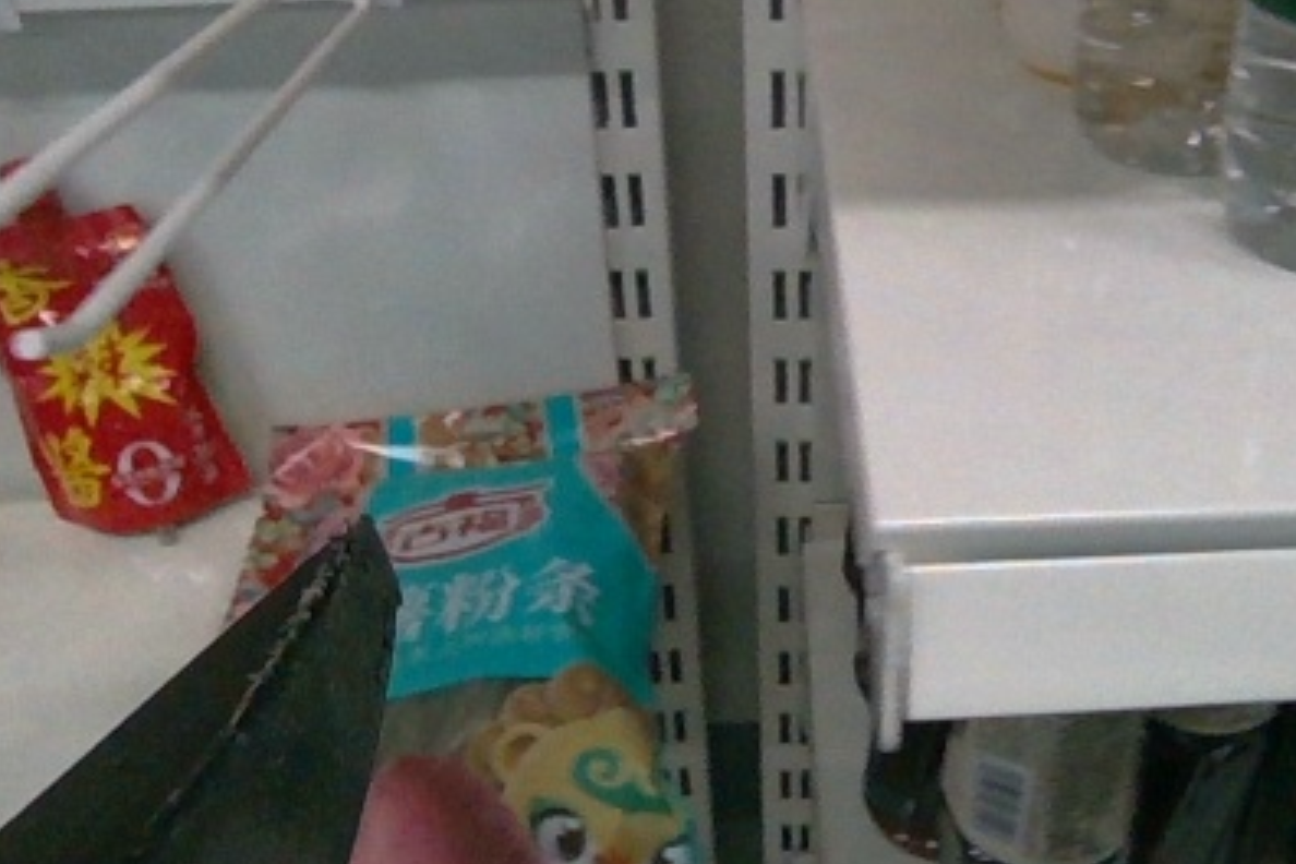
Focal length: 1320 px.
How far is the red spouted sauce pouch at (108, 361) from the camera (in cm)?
59.7
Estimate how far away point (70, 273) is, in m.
0.57
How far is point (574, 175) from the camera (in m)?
0.59
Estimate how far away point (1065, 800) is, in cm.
38.4
